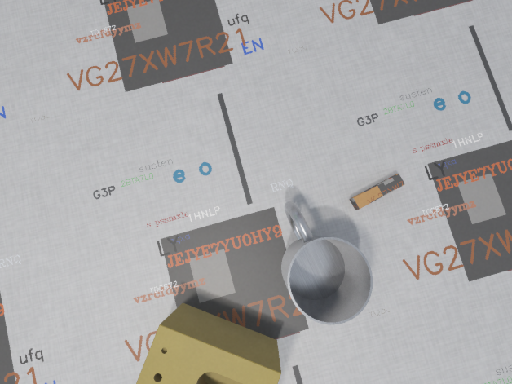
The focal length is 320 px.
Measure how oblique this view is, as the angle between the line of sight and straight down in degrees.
7°

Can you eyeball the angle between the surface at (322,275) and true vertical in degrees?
90°

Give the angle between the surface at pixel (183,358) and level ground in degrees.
0°

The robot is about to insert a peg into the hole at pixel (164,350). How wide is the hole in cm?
0.5 centimetres

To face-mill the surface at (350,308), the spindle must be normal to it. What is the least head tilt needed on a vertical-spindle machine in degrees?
90°

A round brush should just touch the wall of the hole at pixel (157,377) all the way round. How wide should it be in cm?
0.7 centimetres

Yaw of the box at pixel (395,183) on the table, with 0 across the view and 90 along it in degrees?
28°

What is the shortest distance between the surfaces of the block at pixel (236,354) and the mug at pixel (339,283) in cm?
5.0 centimetres

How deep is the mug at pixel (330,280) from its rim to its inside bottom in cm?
8.3 centimetres

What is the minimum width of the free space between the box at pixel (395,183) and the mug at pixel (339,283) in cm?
4.3 centimetres

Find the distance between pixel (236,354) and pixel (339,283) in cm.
13.5 centimetres

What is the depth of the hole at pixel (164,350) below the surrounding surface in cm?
0.4 centimetres

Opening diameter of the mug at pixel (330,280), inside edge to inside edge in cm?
6.7 centimetres

